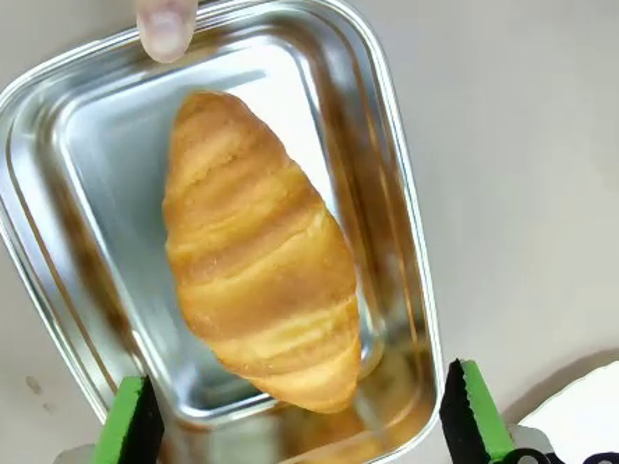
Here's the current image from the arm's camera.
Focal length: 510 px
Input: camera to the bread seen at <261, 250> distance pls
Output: Approximately 151 mm
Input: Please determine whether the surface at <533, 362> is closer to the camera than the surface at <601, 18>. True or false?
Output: False
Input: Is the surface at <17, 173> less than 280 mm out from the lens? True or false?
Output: True
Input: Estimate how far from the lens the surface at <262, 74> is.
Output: Approximately 188 mm
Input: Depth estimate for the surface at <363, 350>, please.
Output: Approximately 238 mm
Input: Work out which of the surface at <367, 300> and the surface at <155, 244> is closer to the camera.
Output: The surface at <155, 244>
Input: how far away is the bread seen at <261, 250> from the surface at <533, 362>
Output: Approximately 214 mm
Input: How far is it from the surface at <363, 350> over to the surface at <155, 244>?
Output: Approximately 110 mm
